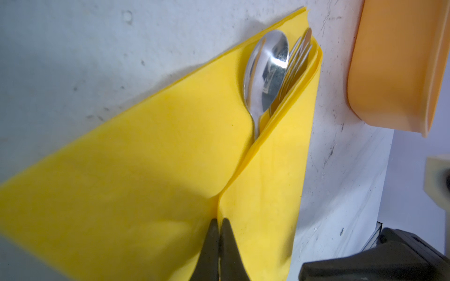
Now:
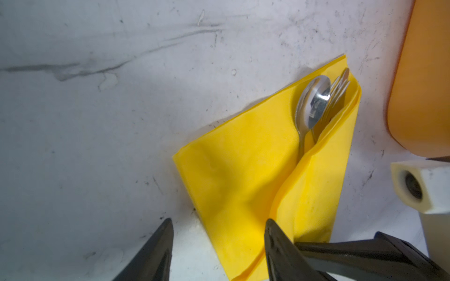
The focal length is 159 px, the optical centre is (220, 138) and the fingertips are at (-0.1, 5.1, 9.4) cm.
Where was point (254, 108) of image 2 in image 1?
[178, 83]
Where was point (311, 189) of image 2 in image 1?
[270, 189]
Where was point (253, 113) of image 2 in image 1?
[178, 91]
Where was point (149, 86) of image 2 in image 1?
out of view
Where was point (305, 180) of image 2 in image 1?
[259, 180]
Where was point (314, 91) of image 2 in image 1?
[267, 54]
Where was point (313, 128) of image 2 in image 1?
[270, 109]
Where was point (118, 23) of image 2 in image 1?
out of view
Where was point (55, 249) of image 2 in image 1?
out of view
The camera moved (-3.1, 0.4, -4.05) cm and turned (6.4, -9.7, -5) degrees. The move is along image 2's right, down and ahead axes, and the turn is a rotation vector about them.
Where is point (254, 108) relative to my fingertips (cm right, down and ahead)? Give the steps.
Match in image 1: (178, 83)
Lens distortion: small
Without the rotation = (178, 83) rotated by (-6.4, 9.7, 5) degrees = (211, 101)
Parallax in x = 211 - 254 = -43 px
Pixels from centre = 211 - 220 = -9 px
Depth = (focal length · move right - pixels from centre · move ahead) / parallax = (159 · (-3.1) - (-9) · (-4.05)) / (-43) = (-492.9 - 36.45) / (-43) = -529.35 / (-43) = 12.3 cm
Right of the camera = (x - centre x) · depth / focal length = (254 - 220) · 12.3 / 159 = 2.6 cm
Down from the camera = (y - centre y) · depth / focal length = (108 - 138) · 12.3 / 159 = -2.3 cm
Offset = (right, down, depth) - fingertips = (2.6, -2.3, 12.3) - (-0.1, 5.1, 9.4) = (2.7, -7.4, 2.9) cm
Would the fingertips close on that exact spot? no
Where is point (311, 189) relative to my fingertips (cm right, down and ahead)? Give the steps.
Match in image 1: (270, 189)
Lens distortion: small
Without the rotation = (270, 189) rotated by (-6.4, 9.7, 5) degrees = (299, 220)
Parallax in y = 220 - 189 = 31 px
Pixels from centre = 220 - 138 = 82 px
Depth = (focal length · move down - pixels from centre · move ahead) / parallax = (159 · 0.4 - 82 · (-4.05)) / 31 = (63.6 - (-332.1)) / 31 = 395.7 / 31 = 12.8 cm
Right of the camera ≈ 7.3 cm
Down from the camera ≈ 3.9 cm
Offset = (right, down, depth) - fingertips = (7.3, 3.9, 12.8) - (-0.1, 5.1, 9.4) = (7.4, -1.2, 3.4) cm
Would the fingertips close on that exact spot? no
